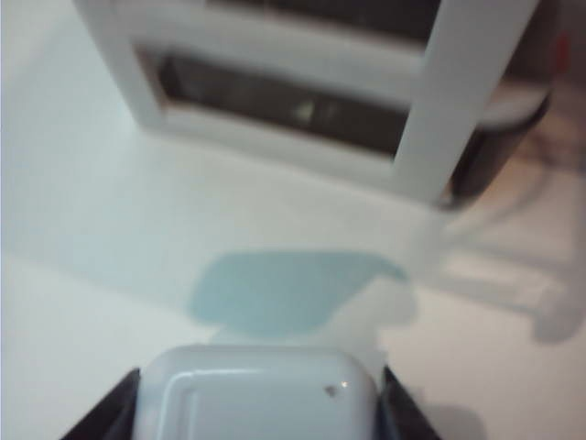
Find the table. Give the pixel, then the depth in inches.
(110, 238), 6 in
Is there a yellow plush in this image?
no
